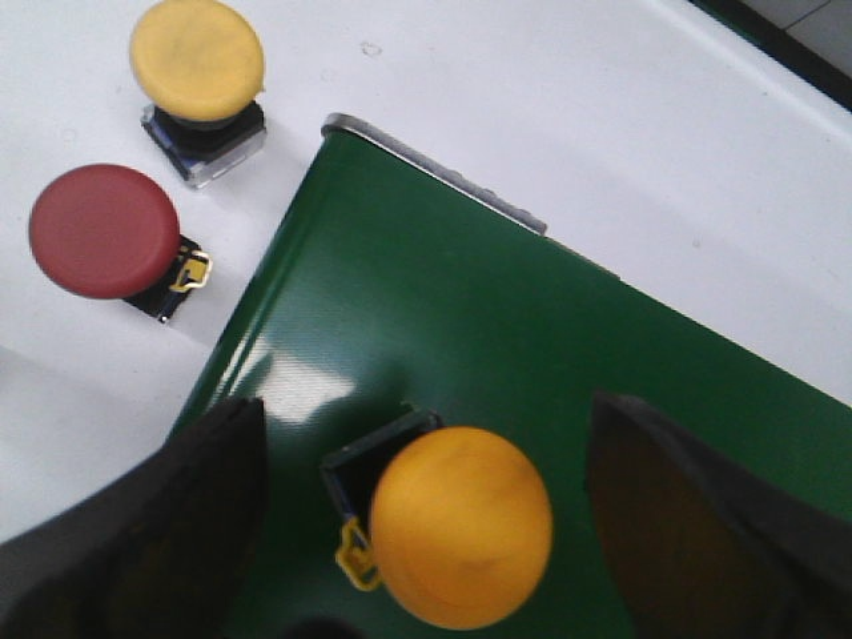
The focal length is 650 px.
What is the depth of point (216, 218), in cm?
26.3
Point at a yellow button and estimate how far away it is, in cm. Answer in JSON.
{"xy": [196, 53], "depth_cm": 19.5}
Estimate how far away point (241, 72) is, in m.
0.20
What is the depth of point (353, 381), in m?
0.20
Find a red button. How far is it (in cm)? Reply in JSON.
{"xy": [104, 232], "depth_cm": 18.2}
